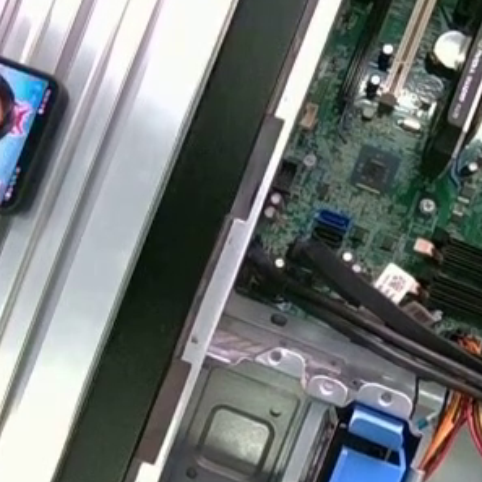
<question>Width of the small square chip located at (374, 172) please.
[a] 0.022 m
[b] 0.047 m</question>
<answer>a</answer>
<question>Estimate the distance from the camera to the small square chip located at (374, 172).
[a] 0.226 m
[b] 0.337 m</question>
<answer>b</answer>
